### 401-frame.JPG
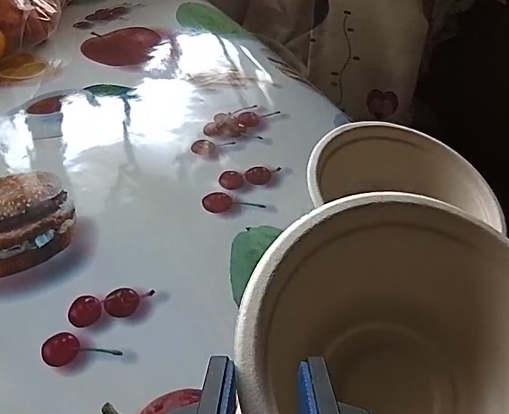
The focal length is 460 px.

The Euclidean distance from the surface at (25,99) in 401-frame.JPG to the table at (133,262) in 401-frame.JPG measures twenty centimetres.
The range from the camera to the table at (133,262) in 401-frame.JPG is twenty-five centimetres.
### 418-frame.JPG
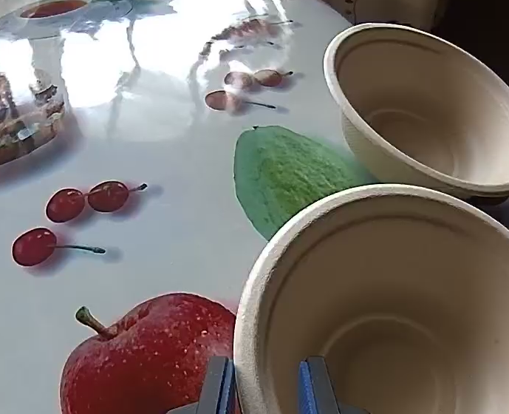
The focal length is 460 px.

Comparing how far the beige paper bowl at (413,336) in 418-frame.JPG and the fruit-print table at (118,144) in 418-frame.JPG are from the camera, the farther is the fruit-print table.
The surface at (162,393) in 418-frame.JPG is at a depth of sixteen centimetres.
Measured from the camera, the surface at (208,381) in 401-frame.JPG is ten centimetres away.
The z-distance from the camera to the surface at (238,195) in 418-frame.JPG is twenty-two centimetres.
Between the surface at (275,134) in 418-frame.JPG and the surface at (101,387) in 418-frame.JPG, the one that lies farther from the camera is the surface at (275,134) in 418-frame.JPG.
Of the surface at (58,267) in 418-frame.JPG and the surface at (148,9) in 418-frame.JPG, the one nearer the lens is the surface at (58,267) in 418-frame.JPG.
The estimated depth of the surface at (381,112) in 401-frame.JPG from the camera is fifty-nine centimetres.
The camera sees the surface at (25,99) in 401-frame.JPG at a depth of thirty-four centimetres.
